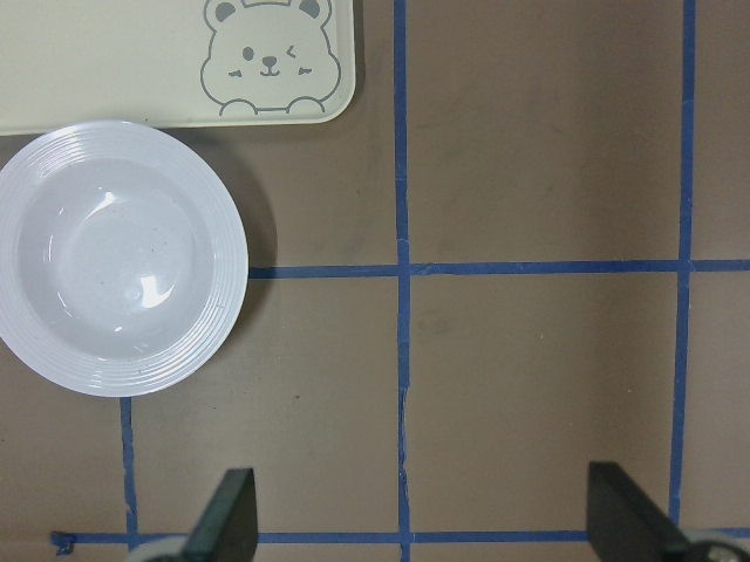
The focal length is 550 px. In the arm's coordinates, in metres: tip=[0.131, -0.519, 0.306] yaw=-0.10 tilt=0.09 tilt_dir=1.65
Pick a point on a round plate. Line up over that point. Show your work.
Round plate: pixel (123, 248)
Where the gripper would land: (399, 339)
Error right in the picture ≈ -0.233 m
Error up in the picture ≈ 0.084 m
Picture right, in the arm's axes = (cos(yaw), sin(yaw)) = (cos(-0.10), sin(-0.10)) = (0.995, -0.100)
Picture up, in the arm's axes = (-sin(yaw), cos(yaw)) = (0.100, 0.995)
Move = error right * picture right + error up * picture up = -0.233 * (0.995, -0.100) + 0.084 * (0.100, 0.995) = (-0.223, 0.107) m
New position = tip + move = (0.131, -0.519) + (-0.223, 0.107) = (-0.092, -0.412) m
Distance to move = sqrt((-0.223)^2 + 0.107^2) = 0.247 m
Lined up already (within 0.02 m)? 0.247 >= 0.02, so no
